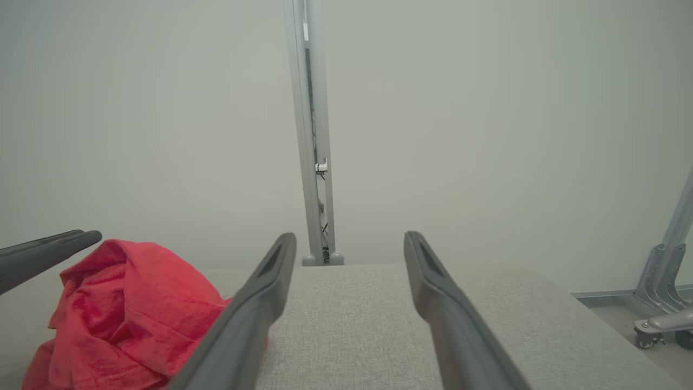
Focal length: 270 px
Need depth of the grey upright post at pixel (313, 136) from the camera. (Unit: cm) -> 64.0
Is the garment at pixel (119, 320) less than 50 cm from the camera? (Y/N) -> Y
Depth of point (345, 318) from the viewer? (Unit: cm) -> 31.1
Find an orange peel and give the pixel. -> can't see any orange peel
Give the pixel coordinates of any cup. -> not in this picture
